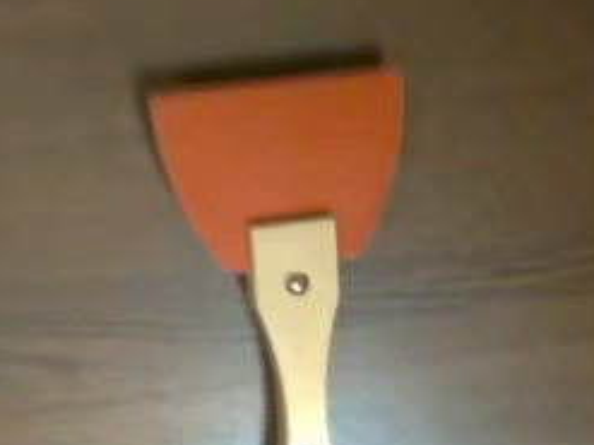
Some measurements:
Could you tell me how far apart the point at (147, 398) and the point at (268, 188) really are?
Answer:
approximately 100 mm
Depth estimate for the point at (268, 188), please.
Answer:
approximately 305 mm
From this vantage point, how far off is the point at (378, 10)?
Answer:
approximately 325 mm
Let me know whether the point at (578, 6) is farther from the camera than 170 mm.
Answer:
yes
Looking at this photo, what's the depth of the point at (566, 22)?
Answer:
approximately 349 mm
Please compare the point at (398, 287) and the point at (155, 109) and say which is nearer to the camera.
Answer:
the point at (155, 109)
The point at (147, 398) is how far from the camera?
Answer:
approximately 315 mm
